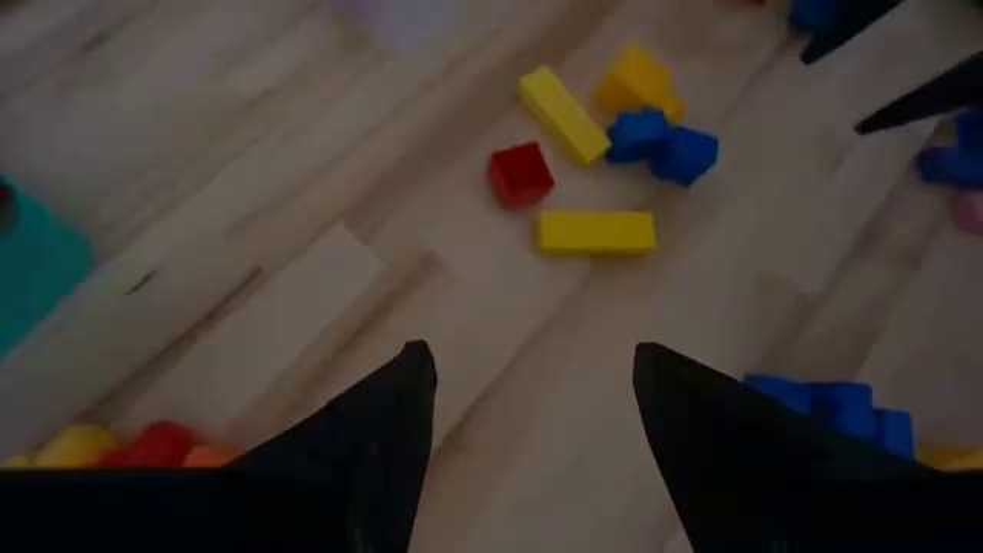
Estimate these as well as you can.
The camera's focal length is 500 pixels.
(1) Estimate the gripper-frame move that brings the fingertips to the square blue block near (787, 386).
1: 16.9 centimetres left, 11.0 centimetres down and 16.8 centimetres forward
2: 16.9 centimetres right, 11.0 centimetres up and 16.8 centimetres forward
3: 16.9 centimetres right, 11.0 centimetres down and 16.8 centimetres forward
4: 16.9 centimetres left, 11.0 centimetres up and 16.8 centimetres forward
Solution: 3
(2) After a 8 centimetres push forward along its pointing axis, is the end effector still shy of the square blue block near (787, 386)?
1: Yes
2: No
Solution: 1
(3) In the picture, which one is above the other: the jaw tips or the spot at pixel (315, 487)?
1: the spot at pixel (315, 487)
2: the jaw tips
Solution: 2
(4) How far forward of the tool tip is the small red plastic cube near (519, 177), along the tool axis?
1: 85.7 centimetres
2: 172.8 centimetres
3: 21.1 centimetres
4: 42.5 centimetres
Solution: 3
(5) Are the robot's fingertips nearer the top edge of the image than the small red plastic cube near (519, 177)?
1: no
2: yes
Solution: 1
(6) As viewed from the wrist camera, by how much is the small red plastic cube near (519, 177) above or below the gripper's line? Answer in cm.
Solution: 1.1 centimetres up
